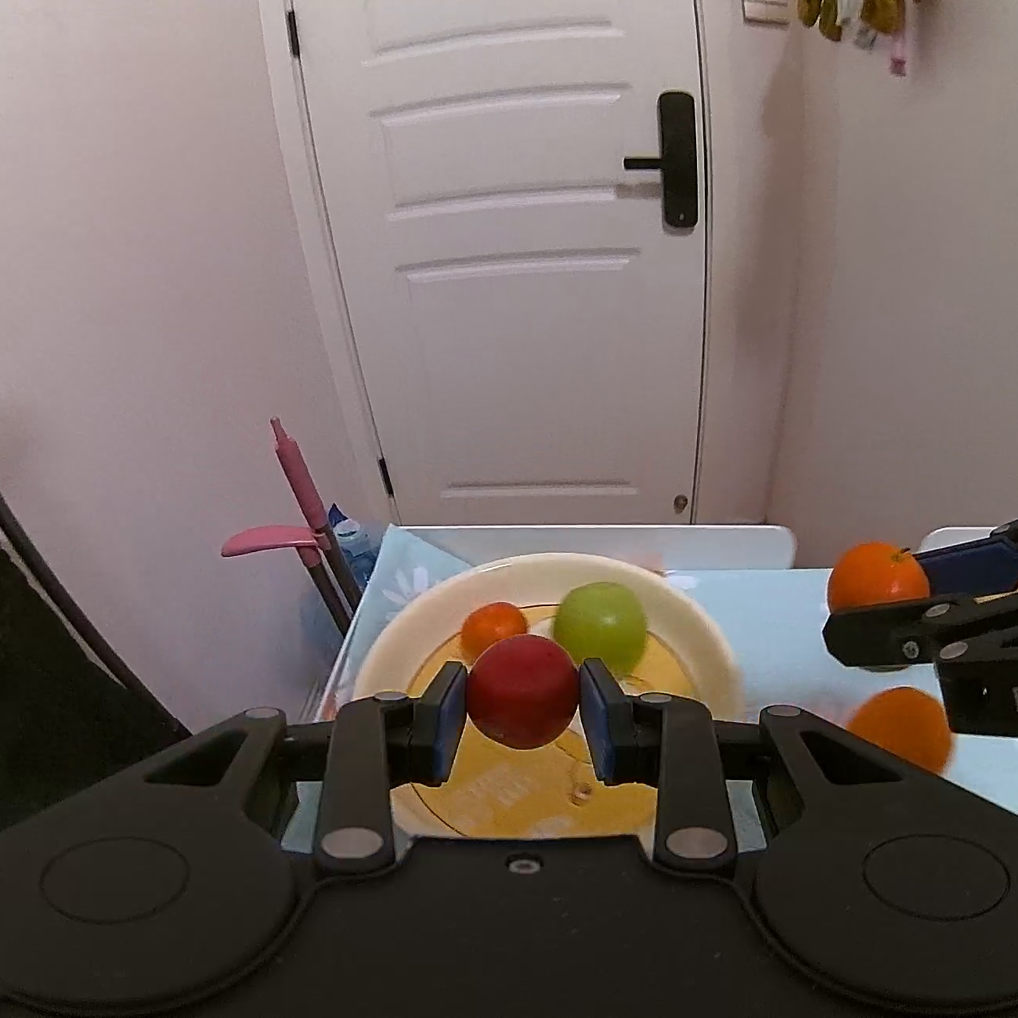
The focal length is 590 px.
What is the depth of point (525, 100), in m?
0.85
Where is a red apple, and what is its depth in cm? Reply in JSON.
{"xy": [523, 688], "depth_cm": 14.2}
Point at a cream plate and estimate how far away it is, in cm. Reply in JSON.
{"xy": [697, 627], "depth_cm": 31.1}
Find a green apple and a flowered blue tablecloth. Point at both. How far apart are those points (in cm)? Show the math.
Green apple: at (601, 625), depth ≈ 29.9 cm
Flowered blue tablecloth: at (783, 611), depth ≈ 34.7 cm
Offset across the image ≈ 12.6 cm
Depth offset = 34.7 - 29.9 = 4.8 cm
Straight-line distance = √(offset across the image² + depth offset²) = √(12.6² + 4.8²) = 13.5 cm
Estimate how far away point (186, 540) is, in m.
0.78
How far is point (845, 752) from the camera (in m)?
0.08
